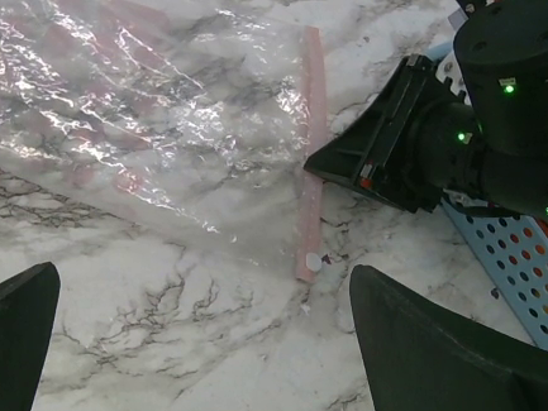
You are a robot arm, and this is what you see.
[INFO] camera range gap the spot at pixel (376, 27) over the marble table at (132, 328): 17 centimetres
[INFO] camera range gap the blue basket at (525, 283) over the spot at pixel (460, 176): 10 centimetres
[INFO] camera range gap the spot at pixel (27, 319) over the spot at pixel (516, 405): 5 centimetres
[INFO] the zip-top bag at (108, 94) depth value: 43 centimetres
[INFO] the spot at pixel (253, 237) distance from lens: 41 centimetres
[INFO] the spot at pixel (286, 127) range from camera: 46 centimetres
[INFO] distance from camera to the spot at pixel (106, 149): 41 centimetres
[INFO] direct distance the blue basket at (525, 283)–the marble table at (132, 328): 31 centimetres
